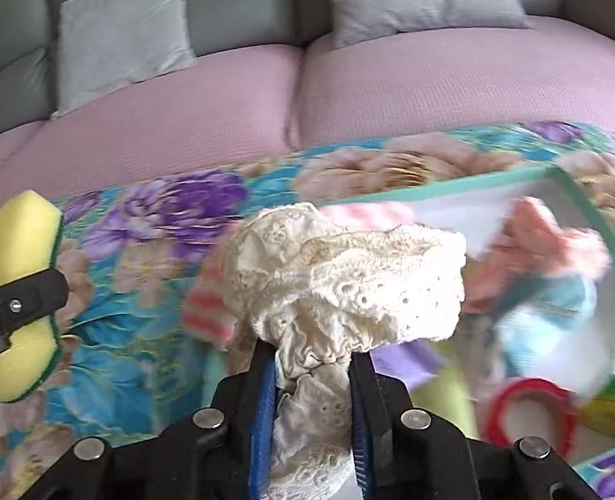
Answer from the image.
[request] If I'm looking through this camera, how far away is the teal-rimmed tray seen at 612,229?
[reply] About 228 millimeters
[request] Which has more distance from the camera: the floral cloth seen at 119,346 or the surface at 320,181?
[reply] The surface at 320,181
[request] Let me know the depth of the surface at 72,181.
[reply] About 536 millimeters
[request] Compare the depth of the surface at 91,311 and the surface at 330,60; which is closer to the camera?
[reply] The surface at 91,311
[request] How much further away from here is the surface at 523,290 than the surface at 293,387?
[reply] About 93 millimeters
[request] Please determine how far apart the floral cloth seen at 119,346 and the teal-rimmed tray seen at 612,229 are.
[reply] About 397 millimeters
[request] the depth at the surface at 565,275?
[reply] About 183 millimeters
